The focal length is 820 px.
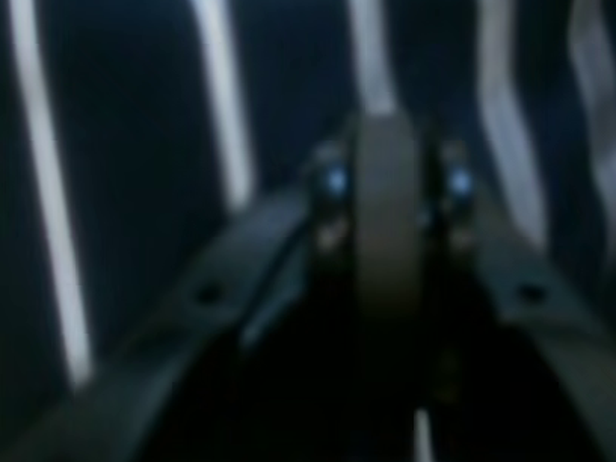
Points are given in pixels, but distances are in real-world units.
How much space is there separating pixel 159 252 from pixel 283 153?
0.031 meters

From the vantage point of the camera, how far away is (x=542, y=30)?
178 mm

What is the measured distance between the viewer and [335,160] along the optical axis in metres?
0.108

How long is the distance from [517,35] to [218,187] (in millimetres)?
74

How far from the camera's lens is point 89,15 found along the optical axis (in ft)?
0.524

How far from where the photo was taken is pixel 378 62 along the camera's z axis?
17.0cm

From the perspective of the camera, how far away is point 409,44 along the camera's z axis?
0.172 meters

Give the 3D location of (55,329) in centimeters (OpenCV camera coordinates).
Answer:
(-4.5, 1.8, 15.5)

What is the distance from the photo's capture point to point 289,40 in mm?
167

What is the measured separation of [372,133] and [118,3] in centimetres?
7.5

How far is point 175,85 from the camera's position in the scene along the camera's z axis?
16.3cm

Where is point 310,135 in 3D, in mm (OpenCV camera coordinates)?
(1, -20, 167)

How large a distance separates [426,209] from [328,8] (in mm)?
80

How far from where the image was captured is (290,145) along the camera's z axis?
0.166 metres

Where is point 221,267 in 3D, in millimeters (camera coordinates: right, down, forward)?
(-9, 4, 93)

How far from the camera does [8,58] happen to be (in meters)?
0.155

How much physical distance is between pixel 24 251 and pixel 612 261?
122 millimetres

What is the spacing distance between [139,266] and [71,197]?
0.018m
